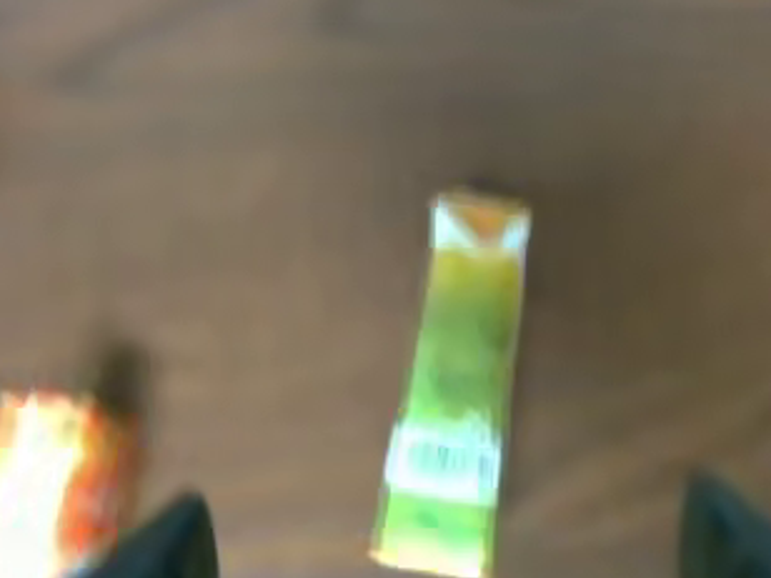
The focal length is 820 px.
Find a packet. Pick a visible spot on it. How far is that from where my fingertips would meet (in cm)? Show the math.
Where the fingertips would meet: pixel (428, 552), depth ≈ 9.5 cm
Packet: pixel (461, 384), depth ≈ 28.4 cm
Ahead = object depth − fingertip depth = 28.4 − 9.5 = 18.9 cm
Right of the fingertips ≈ 1.1 cm
Down from the fingertips ≈ 1.1 cm
Total distance = √(ahead² + right² + down²) = √(18.9² + 1.1² + 1.1²) = 19.0 cm
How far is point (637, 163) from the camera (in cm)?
37.4
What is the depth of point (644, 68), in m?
0.391
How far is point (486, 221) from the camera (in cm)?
30.7
